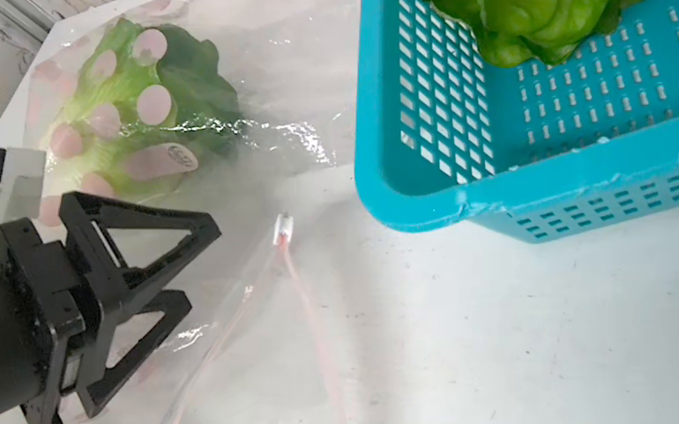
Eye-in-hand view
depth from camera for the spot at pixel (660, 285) 25.8 centimeters.
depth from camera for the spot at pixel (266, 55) 52.6 centimeters.
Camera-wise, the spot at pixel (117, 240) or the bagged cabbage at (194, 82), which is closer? The spot at pixel (117, 240).
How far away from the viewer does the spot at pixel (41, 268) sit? 29.0 centimeters.
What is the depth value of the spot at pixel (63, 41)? 82.7 centimeters.
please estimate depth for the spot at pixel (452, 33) 33.4 centimeters.
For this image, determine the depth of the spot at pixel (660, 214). 27.0 centimeters.
